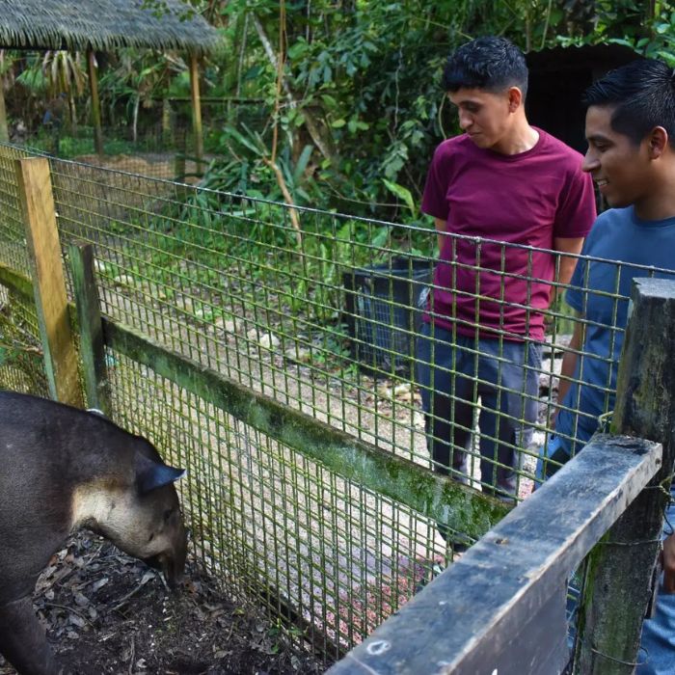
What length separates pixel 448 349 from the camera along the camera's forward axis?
3.16m

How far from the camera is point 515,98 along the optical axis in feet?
9.82

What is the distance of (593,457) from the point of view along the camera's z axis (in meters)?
1.42

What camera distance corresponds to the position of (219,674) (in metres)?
3.00

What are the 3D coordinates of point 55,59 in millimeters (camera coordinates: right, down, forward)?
(-6698, -6607, 17812)

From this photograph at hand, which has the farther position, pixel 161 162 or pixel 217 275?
pixel 161 162

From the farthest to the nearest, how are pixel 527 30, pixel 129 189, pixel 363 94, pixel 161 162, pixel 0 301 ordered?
pixel 161 162 > pixel 363 94 > pixel 527 30 > pixel 0 301 > pixel 129 189

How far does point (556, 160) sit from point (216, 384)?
1604mm

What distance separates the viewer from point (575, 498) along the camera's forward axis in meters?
1.24

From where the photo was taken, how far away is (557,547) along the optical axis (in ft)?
3.52

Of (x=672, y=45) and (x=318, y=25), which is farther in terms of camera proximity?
(x=318, y=25)

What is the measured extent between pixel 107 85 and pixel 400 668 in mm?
22440

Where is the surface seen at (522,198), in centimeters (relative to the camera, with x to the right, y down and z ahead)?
(72, -55, 294)

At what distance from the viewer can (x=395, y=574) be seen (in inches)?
93.5

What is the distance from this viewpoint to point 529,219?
294 cm

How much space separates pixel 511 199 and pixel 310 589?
172 centimetres

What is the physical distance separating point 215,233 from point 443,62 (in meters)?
7.28

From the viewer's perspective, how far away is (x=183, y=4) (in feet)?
44.2

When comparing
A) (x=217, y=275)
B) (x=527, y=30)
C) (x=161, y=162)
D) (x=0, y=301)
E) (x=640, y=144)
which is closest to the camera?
(x=640, y=144)

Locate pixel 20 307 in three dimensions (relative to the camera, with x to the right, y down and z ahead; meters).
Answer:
(-1.97, -0.19, 4.67)

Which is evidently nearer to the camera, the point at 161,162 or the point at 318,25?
the point at 318,25

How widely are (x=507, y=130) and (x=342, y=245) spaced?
4.67 metres

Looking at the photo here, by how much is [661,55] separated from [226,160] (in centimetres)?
694
